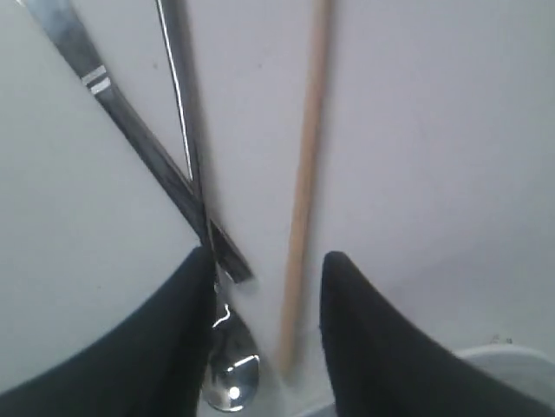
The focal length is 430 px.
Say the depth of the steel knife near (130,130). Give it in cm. 20.0 centimeters
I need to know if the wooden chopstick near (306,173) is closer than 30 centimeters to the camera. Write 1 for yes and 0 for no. 1
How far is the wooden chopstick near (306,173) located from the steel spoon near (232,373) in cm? 10.6 centimeters
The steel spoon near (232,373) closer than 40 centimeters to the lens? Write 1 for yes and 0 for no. 1
